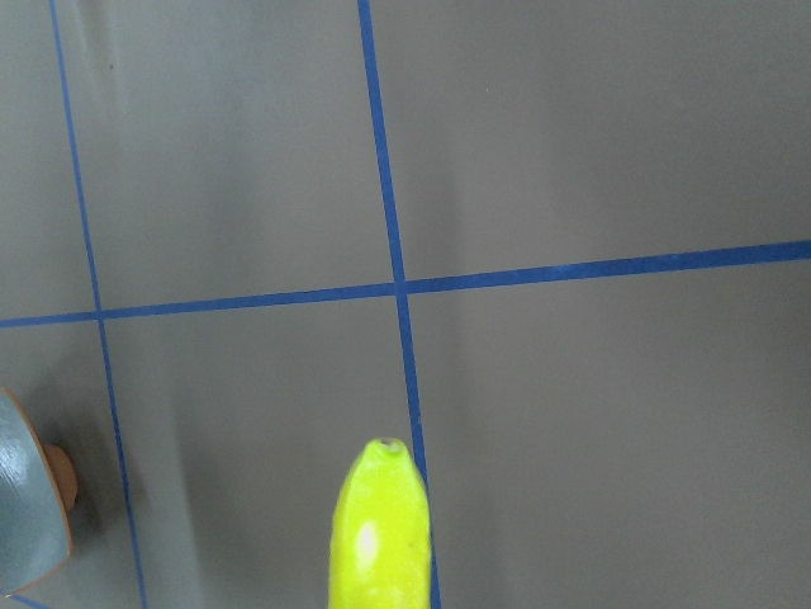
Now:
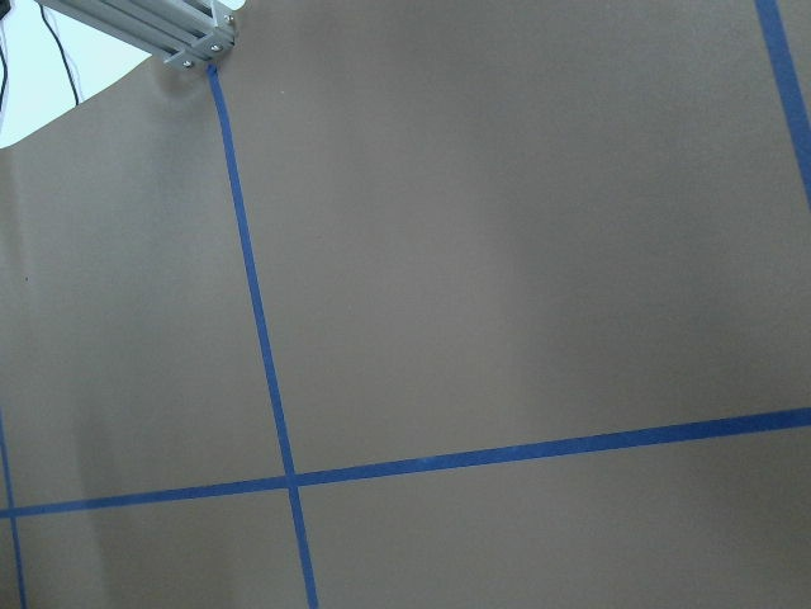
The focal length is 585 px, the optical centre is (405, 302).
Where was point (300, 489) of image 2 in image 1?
[410, 296]
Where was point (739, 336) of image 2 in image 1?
out of view
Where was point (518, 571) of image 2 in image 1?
[657, 389]
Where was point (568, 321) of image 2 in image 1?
[769, 106]
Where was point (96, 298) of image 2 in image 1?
[188, 89]
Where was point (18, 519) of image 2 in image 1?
[106, 322]
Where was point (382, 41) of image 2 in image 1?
out of view
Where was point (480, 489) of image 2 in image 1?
[624, 300]
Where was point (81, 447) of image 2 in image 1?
[172, 249]
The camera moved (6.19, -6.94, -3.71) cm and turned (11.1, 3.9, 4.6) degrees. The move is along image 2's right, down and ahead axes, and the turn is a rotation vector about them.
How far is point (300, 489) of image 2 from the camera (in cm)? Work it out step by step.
Match in image 1: (410, 296)
Lens distortion: small
Corrected for the turn = (410, 296) rotated by (-11.1, -3.9, -4.6) degrees = (374, 412)
Disparity in y = 412 - 489 = -77 px
Pixels from centre = 412 - 302 = 110 px
Depth = (focal length * move down - pixels from centre * move ahead) / disparity = (585 * (-6.94) - 110 * (-3.71)) / (-77) = (-4059.9 - (-408.1)) / (-77) = -3651.8 / (-77) = 47.4 cm
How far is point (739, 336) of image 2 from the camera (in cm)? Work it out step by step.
Match in image 1: out of view, so can't triangulate
Depth by eye ~ 33.8 cm
